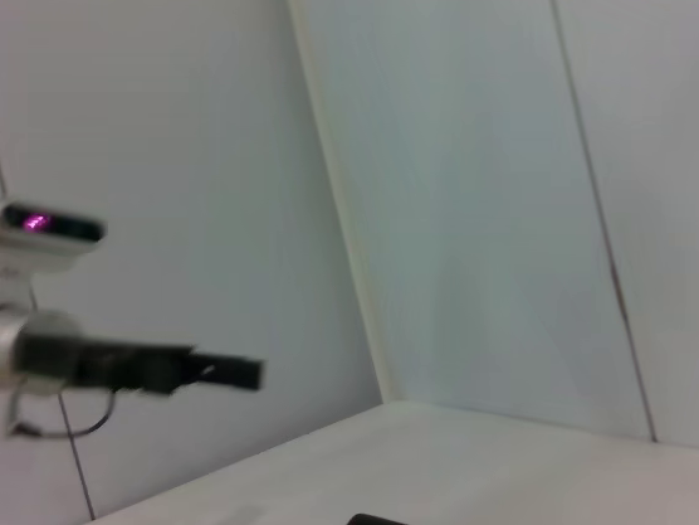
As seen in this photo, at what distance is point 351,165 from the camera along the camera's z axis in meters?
0.91

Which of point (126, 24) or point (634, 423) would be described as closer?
point (634, 423)

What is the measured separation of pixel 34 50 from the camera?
0.75m

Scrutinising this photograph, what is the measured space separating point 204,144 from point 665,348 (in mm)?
523

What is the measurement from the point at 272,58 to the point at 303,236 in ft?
0.70

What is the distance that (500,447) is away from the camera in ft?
2.38

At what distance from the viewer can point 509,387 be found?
78.1cm

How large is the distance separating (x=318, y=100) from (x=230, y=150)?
5.07 inches

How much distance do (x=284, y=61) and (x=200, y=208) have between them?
0.21 meters

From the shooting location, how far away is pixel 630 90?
570mm

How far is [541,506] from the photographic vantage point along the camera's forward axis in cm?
58.6

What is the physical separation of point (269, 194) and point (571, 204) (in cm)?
38.3

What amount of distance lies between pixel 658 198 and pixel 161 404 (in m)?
0.55

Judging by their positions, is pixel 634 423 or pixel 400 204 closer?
pixel 634 423

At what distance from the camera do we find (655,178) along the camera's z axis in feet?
1.87

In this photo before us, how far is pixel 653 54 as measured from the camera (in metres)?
0.55

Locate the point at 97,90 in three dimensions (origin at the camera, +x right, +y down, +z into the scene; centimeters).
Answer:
(-25.8, -17.7, 78.8)

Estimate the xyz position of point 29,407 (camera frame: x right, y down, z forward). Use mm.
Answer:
(-315, 142, 761)

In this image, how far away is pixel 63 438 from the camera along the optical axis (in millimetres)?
781

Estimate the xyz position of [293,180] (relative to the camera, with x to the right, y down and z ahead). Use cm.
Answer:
(-6.8, -9.9, 91.8)

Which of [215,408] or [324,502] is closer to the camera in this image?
[324,502]
